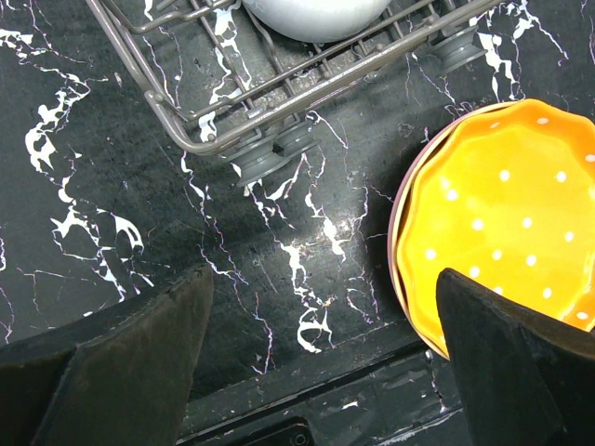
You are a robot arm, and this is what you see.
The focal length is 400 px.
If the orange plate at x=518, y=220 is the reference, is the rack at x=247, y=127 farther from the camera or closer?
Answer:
Closer.
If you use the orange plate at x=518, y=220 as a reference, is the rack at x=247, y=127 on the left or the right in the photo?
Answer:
Left.
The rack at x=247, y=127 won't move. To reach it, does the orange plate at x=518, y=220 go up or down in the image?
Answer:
Up.
